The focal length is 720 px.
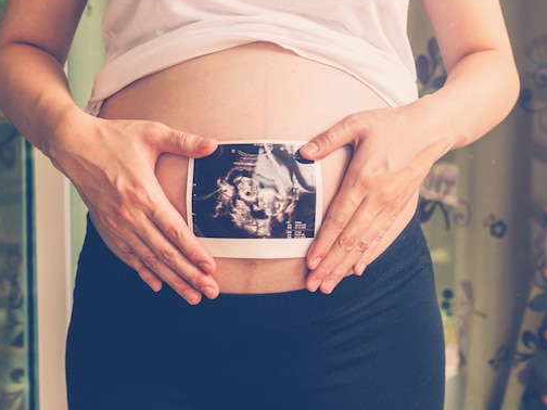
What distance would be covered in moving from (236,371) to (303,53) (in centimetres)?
35

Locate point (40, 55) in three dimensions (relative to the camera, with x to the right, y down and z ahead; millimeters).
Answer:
(-293, -188, 894)

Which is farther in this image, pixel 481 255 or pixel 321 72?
pixel 481 255

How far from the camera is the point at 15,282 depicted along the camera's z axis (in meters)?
1.74

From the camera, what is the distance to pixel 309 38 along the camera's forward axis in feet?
2.60

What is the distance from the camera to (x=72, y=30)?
0.95 m

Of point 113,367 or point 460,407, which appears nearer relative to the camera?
point 113,367

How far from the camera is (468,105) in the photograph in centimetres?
81

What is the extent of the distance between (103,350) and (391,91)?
432 millimetres

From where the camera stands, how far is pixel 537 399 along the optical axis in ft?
5.89

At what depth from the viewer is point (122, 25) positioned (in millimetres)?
863

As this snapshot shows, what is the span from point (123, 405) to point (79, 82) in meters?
1.08

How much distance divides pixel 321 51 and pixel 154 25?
0.63ft

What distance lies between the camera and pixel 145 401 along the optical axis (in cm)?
74

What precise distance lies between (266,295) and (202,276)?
69 millimetres

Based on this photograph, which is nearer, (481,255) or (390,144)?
(390,144)

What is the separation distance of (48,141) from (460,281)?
1.23m

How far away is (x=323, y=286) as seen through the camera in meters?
0.72

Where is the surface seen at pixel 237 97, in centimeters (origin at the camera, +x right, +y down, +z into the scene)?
(-4, -12, 77)

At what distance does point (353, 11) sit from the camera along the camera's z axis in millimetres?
813

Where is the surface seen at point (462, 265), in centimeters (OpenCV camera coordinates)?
(46, 15, 175)
